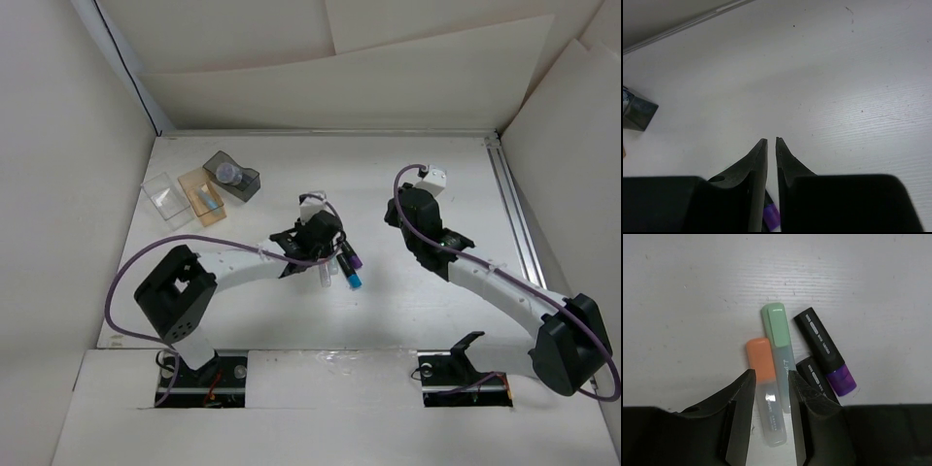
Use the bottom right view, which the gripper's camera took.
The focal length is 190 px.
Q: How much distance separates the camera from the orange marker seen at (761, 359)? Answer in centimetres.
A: Roughly 19.2 centimetres
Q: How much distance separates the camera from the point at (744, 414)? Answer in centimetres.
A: Roughly 10.8 centimetres
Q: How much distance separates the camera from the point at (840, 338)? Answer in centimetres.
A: Roughly 22.2 centimetres
